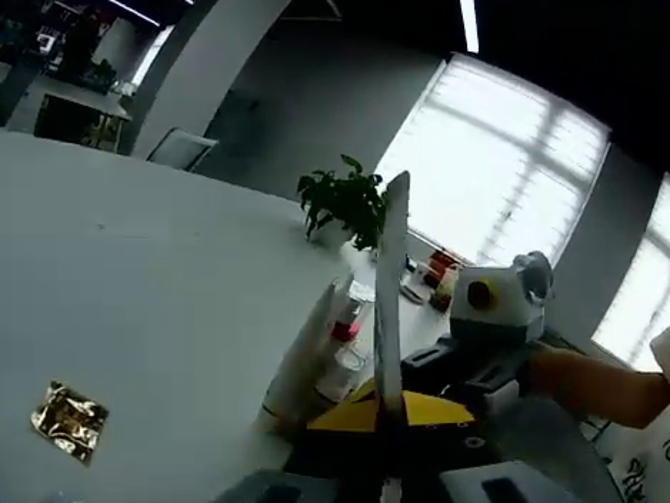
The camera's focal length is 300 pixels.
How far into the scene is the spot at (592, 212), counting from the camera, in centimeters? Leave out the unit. 177.9
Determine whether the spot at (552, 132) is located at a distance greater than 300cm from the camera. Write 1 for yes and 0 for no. 0
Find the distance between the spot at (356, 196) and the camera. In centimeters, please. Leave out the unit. 103.5
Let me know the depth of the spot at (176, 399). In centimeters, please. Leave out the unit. 24.0
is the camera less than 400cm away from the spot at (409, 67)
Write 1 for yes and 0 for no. 1
